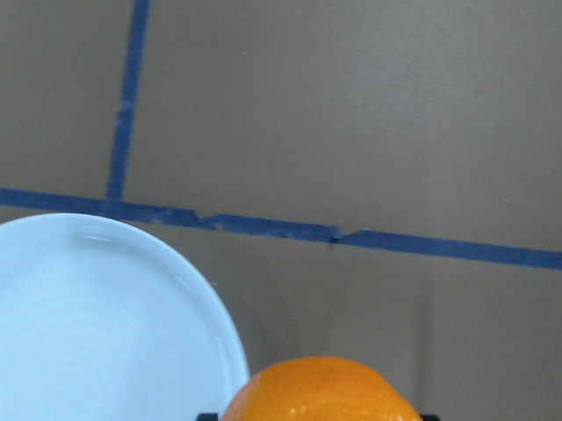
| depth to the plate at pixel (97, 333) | 216 mm. |
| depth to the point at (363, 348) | 216 mm. |
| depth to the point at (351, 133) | 233 mm. |
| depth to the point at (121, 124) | 233 mm. |
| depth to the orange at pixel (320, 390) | 135 mm. |
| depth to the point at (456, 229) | 225 mm. |
